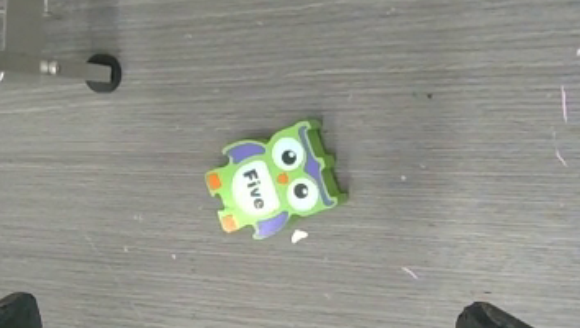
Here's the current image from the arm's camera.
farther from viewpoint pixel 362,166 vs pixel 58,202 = pixel 58,202
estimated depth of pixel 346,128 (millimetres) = 389
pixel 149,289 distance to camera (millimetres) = 441
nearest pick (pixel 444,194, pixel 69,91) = pixel 444,194
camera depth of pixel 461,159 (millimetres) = 369
